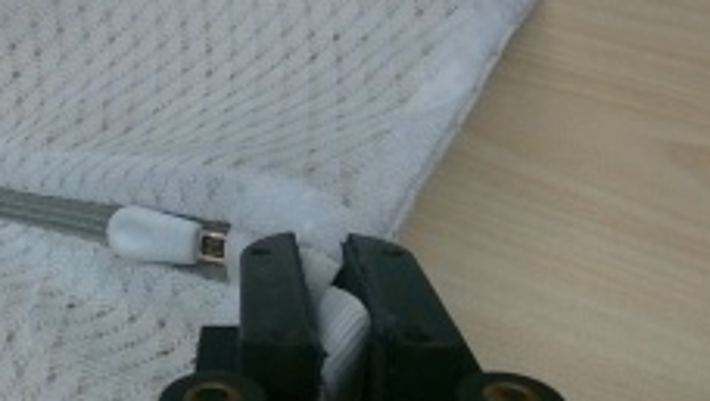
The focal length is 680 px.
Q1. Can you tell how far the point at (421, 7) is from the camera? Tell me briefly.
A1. 18.0 cm, roughly.

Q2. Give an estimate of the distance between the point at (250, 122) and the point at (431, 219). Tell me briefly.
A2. roughly 5.2 cm

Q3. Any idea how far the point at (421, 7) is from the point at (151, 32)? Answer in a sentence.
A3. It comes to 7.1 cm.

